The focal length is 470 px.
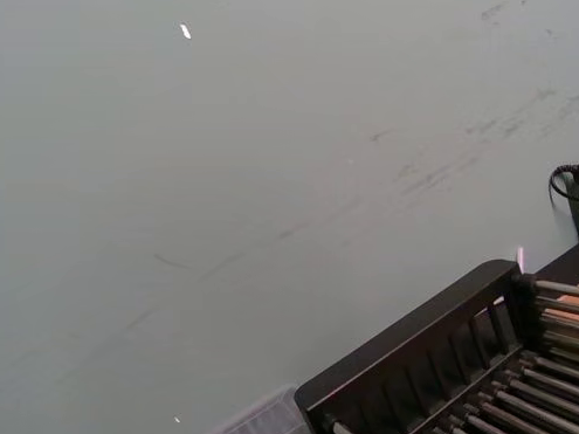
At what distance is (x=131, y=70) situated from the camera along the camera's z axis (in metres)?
0.360

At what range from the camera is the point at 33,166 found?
358 mm

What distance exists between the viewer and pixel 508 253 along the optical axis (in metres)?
0.531

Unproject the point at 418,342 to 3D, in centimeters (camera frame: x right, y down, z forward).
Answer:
(10.8, 10.5, 38.0)

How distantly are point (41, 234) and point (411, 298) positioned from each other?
0.355 metres

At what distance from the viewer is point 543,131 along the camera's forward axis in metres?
0.518

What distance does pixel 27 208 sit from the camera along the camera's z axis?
0.363 m

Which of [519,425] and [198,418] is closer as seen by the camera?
[519,425]

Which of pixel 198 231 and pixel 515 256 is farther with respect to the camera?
pixel 515 256

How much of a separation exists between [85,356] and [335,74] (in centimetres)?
32.4

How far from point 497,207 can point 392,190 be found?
0.144m

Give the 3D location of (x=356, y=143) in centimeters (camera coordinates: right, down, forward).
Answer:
(6.2, -6.8, 43.4)

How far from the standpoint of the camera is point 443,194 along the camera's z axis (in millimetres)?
482

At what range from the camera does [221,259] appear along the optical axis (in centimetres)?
41.3

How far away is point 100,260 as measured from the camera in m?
0.385

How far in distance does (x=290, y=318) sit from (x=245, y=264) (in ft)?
0.241

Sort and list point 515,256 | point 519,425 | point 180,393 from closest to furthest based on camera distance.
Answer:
point 519,425 < point 180,393 < point 515,256

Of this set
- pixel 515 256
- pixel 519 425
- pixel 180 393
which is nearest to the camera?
pixel 519 425

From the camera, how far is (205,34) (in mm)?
368

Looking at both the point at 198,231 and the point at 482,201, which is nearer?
the point at 198,231

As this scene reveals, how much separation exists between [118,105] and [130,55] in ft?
0.126

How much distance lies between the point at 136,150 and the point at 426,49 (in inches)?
11.02

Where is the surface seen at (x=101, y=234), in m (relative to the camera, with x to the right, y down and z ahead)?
(-0.152, 0.015, 0.381)
